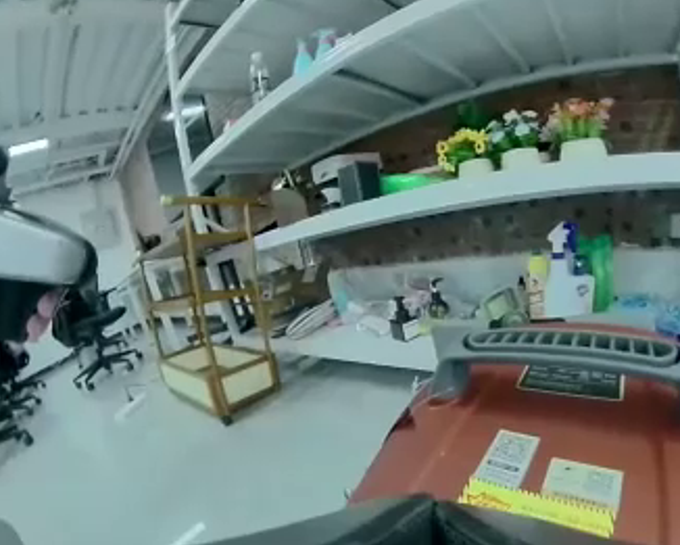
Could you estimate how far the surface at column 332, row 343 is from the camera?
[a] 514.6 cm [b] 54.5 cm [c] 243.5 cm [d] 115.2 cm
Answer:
d
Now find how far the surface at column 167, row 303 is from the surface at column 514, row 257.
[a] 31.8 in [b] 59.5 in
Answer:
b
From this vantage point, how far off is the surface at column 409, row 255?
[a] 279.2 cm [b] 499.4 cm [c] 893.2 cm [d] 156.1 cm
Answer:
d
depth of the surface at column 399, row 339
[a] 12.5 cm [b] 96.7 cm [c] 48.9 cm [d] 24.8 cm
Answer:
b
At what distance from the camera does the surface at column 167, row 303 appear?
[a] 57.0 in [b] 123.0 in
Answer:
a
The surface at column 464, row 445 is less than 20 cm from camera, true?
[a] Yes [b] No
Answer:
a
